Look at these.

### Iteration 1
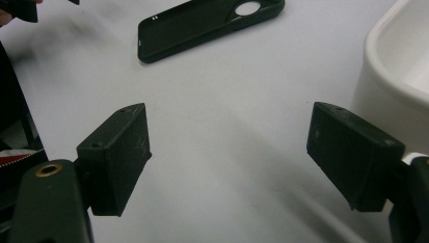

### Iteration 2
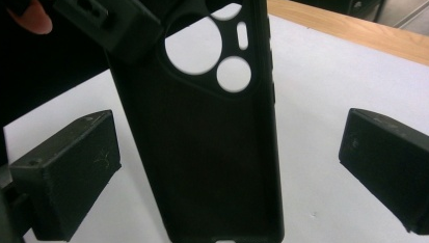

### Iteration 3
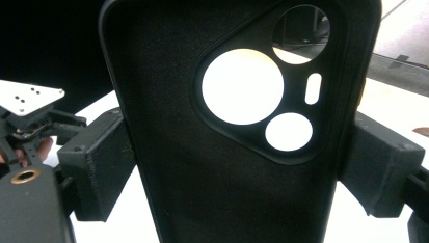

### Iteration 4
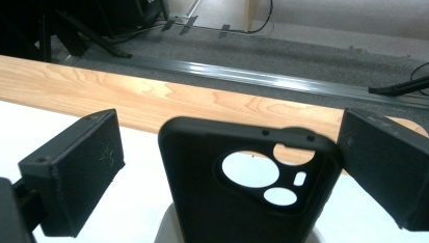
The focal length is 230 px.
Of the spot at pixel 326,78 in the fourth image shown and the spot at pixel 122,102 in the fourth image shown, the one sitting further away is the spot at pixel 326,78 in the fourth image shown.
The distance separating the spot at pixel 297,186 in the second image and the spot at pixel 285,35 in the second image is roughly 10.8 inches.
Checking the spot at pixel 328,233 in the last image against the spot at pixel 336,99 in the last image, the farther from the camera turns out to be the spot at pixel 336,99 in the last image.
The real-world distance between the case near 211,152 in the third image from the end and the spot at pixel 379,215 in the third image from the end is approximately 6.5 inches.
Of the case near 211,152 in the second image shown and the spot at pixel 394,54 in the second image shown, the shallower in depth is the case near 211,152 in the second image shown.
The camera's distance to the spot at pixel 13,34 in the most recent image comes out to 43.8 inches.
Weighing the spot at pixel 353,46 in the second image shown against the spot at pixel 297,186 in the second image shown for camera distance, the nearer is the spot at pixel 297,186 in the second image shown.
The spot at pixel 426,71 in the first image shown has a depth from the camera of 6.0 inches.
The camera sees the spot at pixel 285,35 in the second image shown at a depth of 15.4 inches.
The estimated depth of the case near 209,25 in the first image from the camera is 10.0 inches.
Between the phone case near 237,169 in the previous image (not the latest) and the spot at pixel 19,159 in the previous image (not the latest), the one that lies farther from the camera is the spot at pixel 19,159 in the previous image (not the latest).
